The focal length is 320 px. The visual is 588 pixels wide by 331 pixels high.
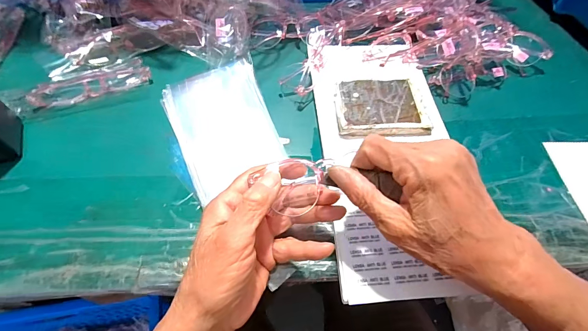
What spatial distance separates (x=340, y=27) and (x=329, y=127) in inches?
5.81

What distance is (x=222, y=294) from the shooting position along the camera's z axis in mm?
204

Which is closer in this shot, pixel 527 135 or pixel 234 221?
pixel 234 221

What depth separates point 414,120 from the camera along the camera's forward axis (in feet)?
1.130

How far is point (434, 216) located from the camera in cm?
20.3

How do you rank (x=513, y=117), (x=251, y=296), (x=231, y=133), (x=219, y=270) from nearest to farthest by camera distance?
1. (x=219, y=270)
2. (x=251, y=296)
3. (x=231, y=133)
4. (x=513, y=117)

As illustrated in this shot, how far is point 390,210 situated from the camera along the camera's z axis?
21.8 cm

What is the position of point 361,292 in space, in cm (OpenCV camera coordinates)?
(5.5, 10.3, 26.2)

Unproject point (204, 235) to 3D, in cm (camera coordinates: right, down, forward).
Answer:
(-6.1, 4.8, 22.0)

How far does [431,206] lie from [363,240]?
0.301ft

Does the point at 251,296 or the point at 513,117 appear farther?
the point at 513,117

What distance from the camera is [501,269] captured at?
0.673ft

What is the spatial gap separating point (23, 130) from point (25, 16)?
17.8 cm

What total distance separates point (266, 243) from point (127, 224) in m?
0.136

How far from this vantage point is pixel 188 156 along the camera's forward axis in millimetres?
326

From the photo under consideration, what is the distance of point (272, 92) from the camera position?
387 mm

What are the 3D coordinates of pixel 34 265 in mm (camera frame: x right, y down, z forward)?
(-221, 85, 273)

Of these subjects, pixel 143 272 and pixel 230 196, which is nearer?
pixel 230 196

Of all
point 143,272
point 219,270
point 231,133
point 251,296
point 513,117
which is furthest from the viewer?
point 513,117

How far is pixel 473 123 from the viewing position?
0.376 m

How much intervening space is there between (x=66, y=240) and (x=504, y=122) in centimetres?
47.6

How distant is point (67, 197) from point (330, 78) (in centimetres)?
30.1

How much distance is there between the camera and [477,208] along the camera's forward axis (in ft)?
0.683
